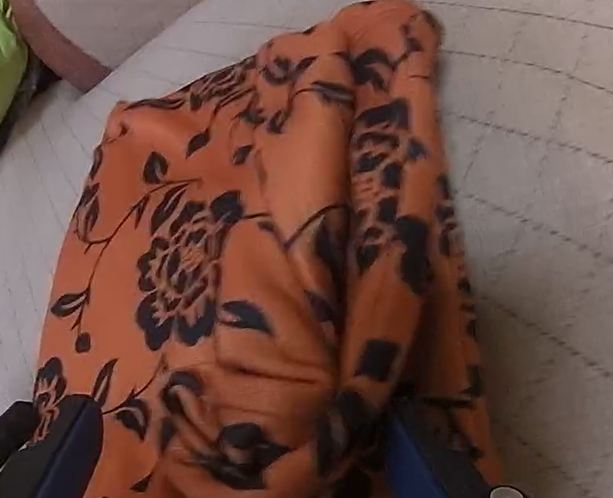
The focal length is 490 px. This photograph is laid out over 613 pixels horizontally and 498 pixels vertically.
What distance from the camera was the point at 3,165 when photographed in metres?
0.610

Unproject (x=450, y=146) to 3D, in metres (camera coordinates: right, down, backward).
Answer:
(0.061, -0.043, -0.197)

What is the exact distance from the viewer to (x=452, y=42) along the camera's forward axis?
21.6 centimetres

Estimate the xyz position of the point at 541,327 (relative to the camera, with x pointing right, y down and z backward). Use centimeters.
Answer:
(7.9, 2.5, -14.7)

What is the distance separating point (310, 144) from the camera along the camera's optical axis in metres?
0.158

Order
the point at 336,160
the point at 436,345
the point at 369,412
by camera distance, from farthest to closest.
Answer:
the point at 336,160 → the point at 436,345 → the point at 369,412

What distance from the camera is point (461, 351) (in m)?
0.134

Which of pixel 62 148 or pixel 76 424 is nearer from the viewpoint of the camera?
pixel 76 424

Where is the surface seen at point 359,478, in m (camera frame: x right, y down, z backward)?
(0.016, 0.061, -0.121)

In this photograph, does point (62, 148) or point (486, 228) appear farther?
point (62, 148)

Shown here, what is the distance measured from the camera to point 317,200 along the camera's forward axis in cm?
14.6

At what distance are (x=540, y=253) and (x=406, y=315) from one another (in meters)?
0.065

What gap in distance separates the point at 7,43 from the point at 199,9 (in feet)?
0.925

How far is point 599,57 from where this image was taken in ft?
0.535

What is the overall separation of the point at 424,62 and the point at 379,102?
0.027m

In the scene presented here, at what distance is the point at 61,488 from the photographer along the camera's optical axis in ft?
0.253

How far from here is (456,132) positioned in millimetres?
198

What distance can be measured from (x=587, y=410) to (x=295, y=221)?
10.9 cm

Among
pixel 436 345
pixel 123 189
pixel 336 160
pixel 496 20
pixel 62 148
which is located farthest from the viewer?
pixel 62 148

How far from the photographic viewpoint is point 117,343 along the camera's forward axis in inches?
7.84

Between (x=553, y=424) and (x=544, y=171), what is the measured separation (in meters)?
0.090

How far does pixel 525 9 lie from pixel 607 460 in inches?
7.50

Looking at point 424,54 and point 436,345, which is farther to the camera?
point 424,54
